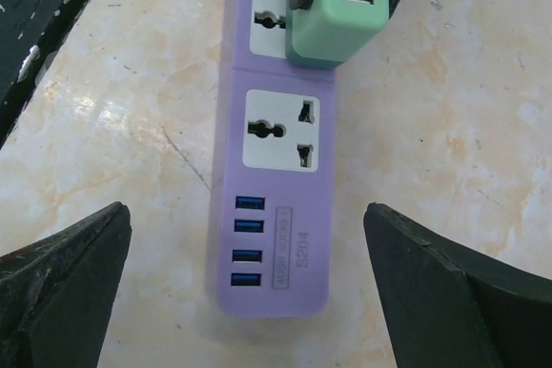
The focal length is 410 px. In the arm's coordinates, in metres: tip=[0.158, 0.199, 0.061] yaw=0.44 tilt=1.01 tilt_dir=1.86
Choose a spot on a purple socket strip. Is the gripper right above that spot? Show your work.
Purple socket strip: at (273, 172)
Going straight down, the gripper lands at: (238, 214)
Gap right in the picture ≈ 0.015 m
Gap up in the picture ≈ 0.017 m
Picture right, in the arm's axes = (cos(yaw), sin(yaw)) = (cos(0.44), sin(0.44)) = (0.905, 0.426)
Picture up, in the arm's axes = (-sin(yaw), cos(yaw)) = (-0.426, 0.905)
Move = gap right * picture right + gap up * picture up = 0.015 * (0.905, 0.426) + 0.017 * (-0.426, 0.905) = (0.006, 0.022) m
Goal = tip + move = (0.158, 0.199) + (0.006, 0.022) = (0.164, 0.221) m
Length of the move = sqrt(0.006^2 + 0.022^2) = 0.023 m
Lined up (within 0.02 m)? 0.023 >= 0.02, so no
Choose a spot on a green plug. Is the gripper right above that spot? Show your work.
Green plug: at (329, 30)
Going straight down, the gripper lands at: (238, 214)
Gap right in the picture ≈ 0.025 m
Gap up in the picture ≈ 0.065 m
Picture right, in the arm's axes = (cos(yaw), sin(yaw)) = (cos(0.44), sin(0.44)) = (0.905, 0.426)
Picture up, in the arm's axes = (-sin(yaw), cos(yaw)) = (-0.426, 0.905)
Move = gap right * picture right + gap up * picture up = 0.025 * (0.905, 0.426) + 0.065 * (-0.426, 0.905) = (-0.005, 0.069) m
Goal = tip + move = (0.158, 0.199) + (-0.005, 0.069) = (0.153, 0.268) m
Length of the move = sqrt((-0.005)^2 + 0.069^2) = 0.069 m
Lined up (within 0.02 m)? 0.069 >= 0.02, so no
